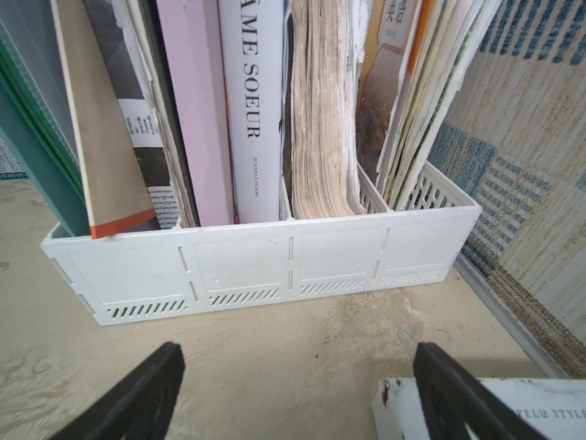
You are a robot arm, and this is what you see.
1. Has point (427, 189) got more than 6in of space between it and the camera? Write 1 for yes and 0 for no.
1
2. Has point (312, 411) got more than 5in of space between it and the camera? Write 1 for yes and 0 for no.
1
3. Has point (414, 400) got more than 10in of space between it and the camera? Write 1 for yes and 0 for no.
0
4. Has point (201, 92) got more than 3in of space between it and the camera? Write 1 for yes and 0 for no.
1
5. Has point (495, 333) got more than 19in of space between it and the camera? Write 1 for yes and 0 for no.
0
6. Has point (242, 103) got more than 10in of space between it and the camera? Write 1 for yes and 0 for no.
0
